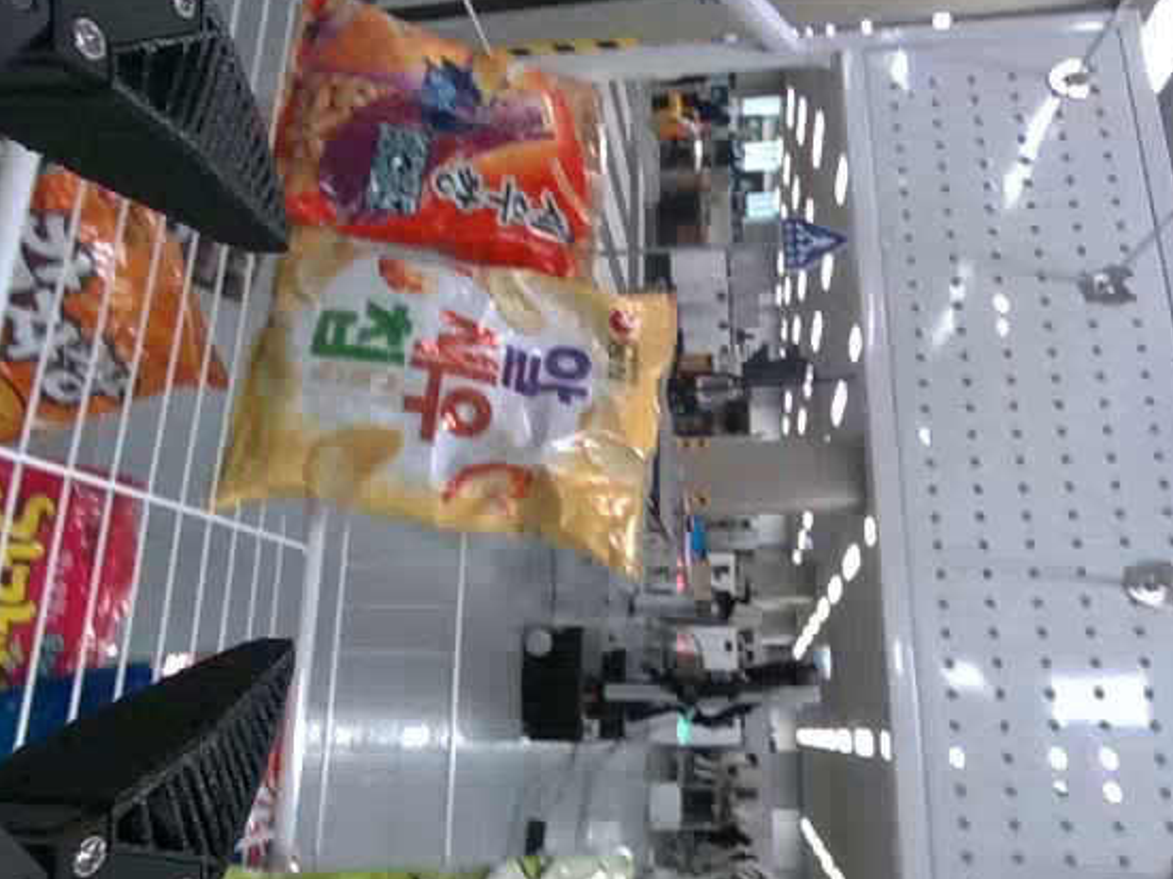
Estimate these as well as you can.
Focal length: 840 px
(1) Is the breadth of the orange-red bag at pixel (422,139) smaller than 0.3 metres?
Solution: Yes.
